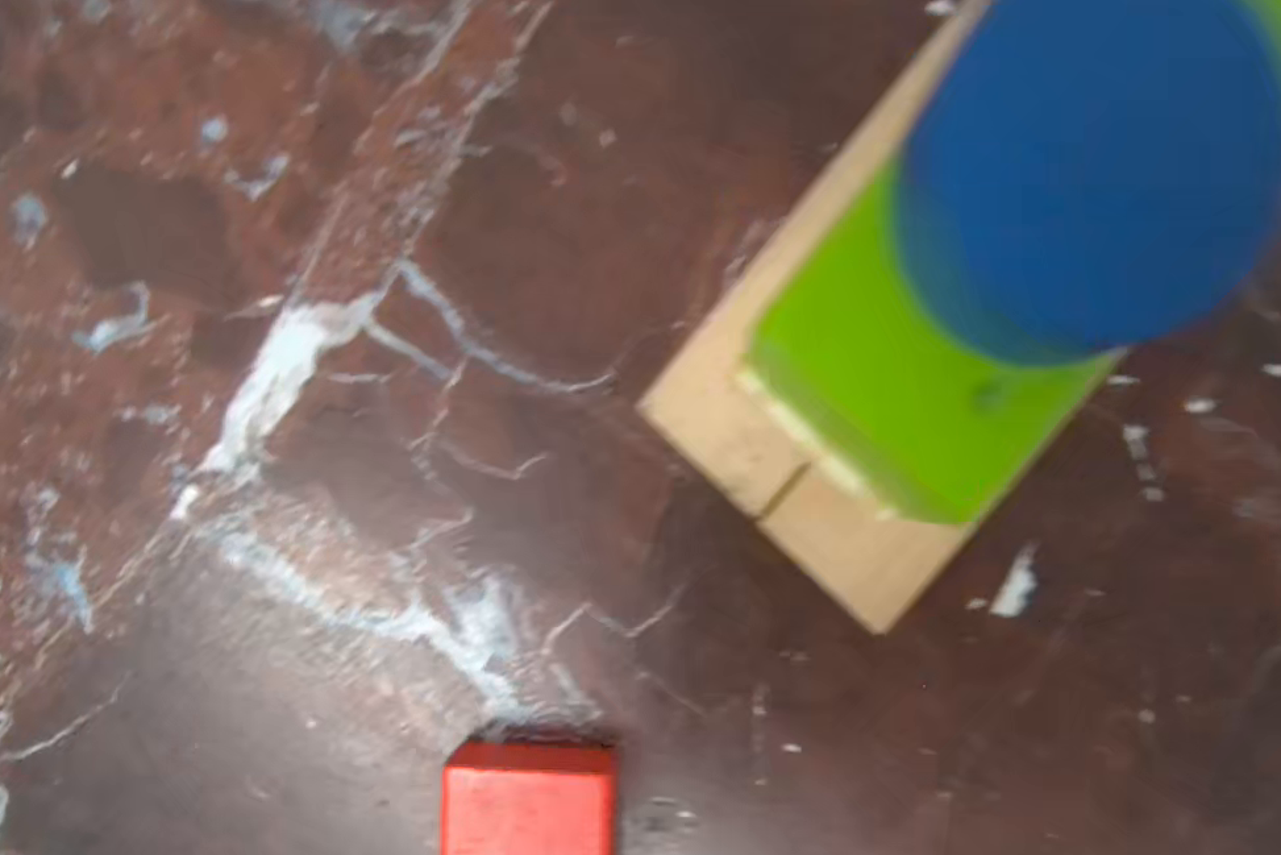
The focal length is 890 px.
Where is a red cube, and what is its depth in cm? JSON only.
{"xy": [529, 845], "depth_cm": 15.7}
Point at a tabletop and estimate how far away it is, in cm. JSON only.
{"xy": [98, 215], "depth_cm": 16.6}
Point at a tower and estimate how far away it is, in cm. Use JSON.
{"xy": [865, 406], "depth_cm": 9.1}
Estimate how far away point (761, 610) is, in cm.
16.7
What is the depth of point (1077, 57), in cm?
7.3
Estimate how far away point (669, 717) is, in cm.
16.9
